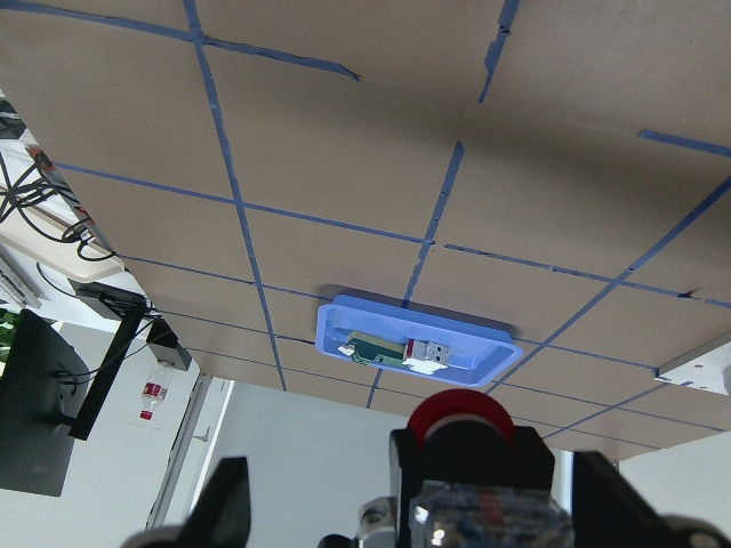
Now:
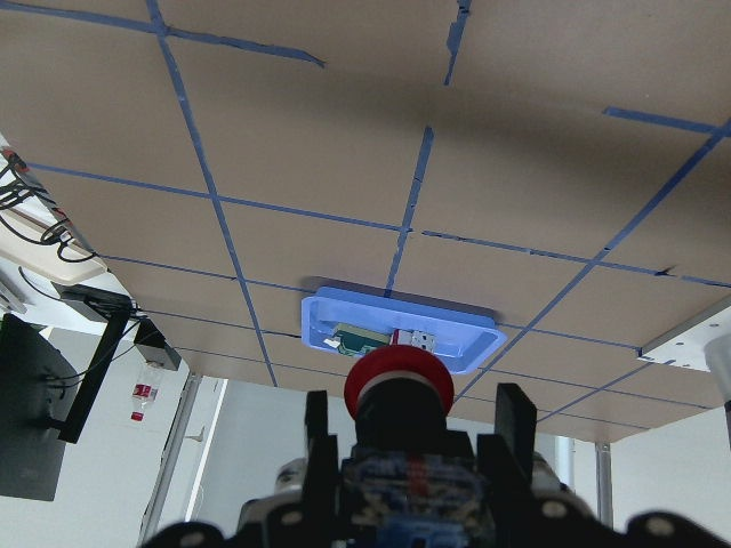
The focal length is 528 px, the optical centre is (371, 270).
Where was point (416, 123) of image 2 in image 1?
[447, 139]
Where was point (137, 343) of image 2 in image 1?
[150, 342]
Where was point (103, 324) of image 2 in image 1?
[117, 322]
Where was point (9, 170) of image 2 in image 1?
[35, 169]
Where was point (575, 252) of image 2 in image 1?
[598, 271]
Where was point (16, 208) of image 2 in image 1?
[39, 206]
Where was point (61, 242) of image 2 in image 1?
[81, 241]
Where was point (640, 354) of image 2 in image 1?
[657, 374]
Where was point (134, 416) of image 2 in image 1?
[143, 414]
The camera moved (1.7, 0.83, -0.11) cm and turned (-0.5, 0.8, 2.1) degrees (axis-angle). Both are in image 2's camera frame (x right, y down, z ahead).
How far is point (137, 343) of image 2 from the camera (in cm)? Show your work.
Match in image 1: (150, 342)
Lens distortion: small
Without the rotation = (150, 342) rotated by (0.5, -0.8, -2.1) degrees = (144, 346)
Disparity in x = 144 - 137 = 7 px, too small to triangulate
Estimated depth ≈ 136.6 cm
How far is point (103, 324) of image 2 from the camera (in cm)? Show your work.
Match in image 1: (117, 322)
Lens distortion: small
Without the rotation = (117, 322) rotated by (0.5, -0.8, -2.1) degrees = (110, 327)
Disparity in x = 110 - 103 = 7 px, too small to triangulate
Estimated depth ≈ 143.7 cm
